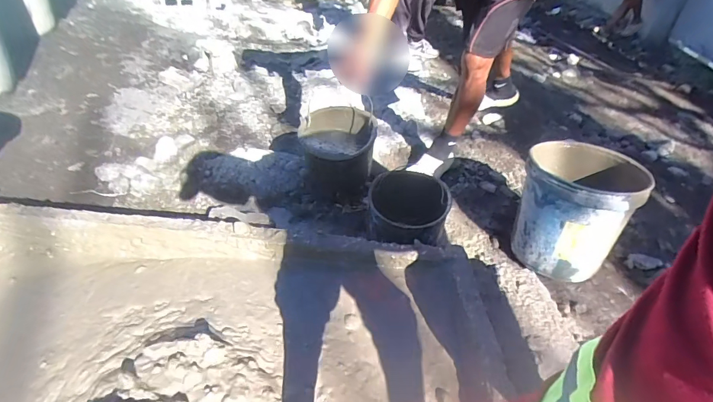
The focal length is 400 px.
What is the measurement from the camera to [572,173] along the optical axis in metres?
1.28

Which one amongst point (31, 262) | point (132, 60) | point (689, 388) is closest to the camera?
point (689, 388)

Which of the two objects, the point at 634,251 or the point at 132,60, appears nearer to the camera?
the point at 634,251

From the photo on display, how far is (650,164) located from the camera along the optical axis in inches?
86.24

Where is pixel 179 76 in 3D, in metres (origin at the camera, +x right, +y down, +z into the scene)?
(-0.944, -0.663, 2.161)

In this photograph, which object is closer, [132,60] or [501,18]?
[501,18]

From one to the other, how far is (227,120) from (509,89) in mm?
1436

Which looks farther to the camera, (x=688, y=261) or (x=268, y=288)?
(x=268, y=288)

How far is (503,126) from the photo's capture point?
6.856 feet

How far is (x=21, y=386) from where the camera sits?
665mm

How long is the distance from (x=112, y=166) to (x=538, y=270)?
1480 millimetres

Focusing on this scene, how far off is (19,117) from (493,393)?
1.89m

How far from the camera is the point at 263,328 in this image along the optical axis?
2.589 feet

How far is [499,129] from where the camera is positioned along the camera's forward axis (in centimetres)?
207.0

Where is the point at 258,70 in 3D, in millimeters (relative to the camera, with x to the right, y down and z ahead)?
(-631, -840, 2604)

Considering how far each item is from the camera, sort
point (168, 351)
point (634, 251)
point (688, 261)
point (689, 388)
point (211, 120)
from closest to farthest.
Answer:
point (689, 388), point (688, 261), point (168, 351), point (634, 251), point (211, 120)

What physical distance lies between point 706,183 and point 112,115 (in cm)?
288.3

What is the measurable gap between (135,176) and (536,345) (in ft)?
4.46

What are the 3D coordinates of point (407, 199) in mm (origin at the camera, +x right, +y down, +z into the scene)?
(143, -4, 1144)

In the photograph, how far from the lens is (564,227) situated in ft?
3.65

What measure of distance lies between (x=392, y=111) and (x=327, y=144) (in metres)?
1.05

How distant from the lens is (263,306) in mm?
832

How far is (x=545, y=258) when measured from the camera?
1.19 meters
